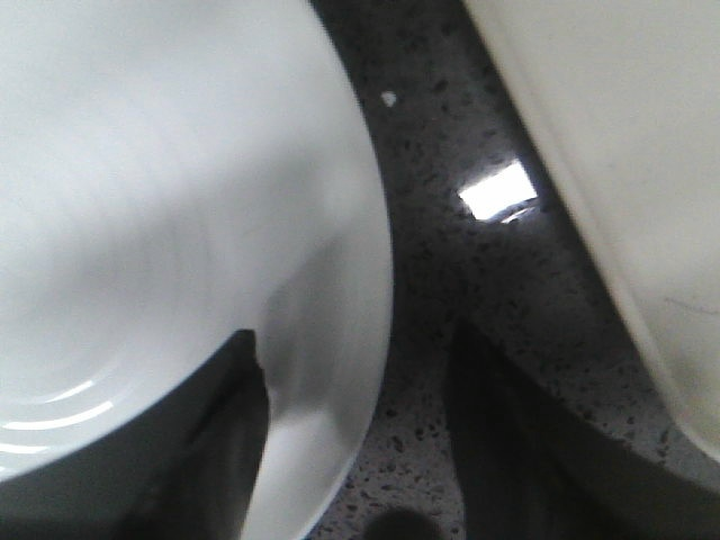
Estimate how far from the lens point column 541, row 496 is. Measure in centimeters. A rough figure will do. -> Approximately 8 cm.
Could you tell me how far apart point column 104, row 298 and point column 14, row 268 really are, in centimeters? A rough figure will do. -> Approximately 2 cm.
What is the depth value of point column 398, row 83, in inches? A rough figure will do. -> Approximately 4 in.
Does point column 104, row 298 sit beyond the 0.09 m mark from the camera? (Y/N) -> Y.
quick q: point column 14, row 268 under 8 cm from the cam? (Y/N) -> N.
